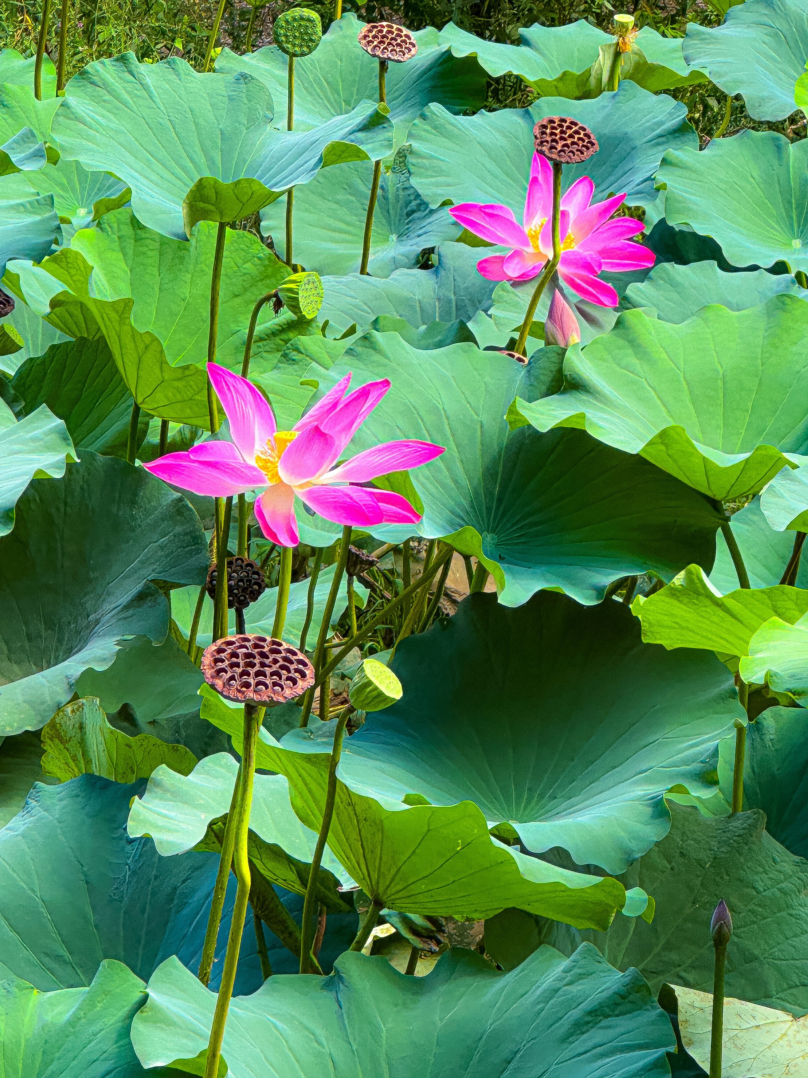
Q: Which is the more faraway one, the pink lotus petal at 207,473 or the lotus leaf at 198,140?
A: The lotus leaf
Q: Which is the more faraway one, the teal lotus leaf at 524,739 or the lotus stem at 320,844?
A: The teal lotus leaf
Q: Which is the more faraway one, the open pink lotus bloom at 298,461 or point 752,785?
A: Point 752,785
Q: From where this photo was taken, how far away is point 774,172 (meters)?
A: 2.565 m
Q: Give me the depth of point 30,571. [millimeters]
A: 2020 mm
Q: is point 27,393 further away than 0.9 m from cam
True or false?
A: True
